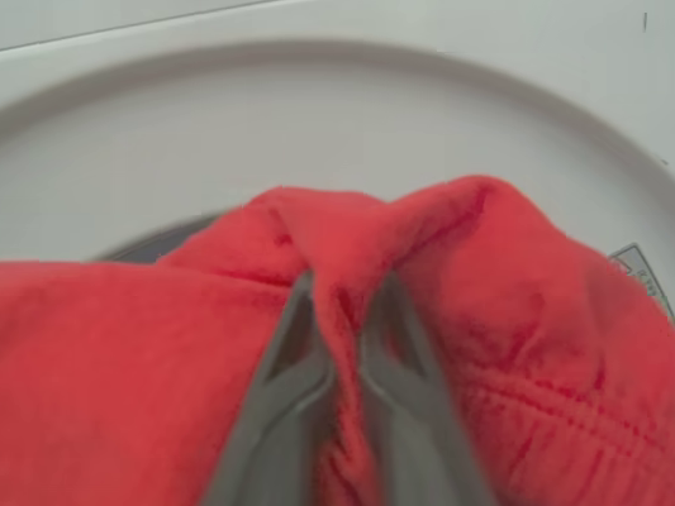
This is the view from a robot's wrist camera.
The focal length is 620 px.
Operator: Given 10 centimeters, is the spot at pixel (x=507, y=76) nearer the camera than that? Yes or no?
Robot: no
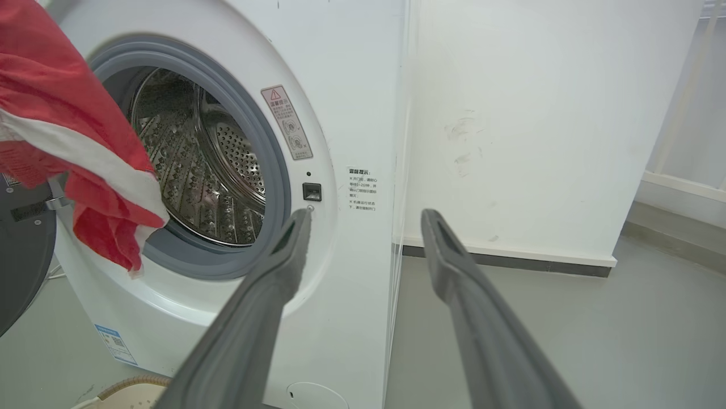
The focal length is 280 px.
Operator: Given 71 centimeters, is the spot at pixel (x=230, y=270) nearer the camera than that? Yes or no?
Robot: yes
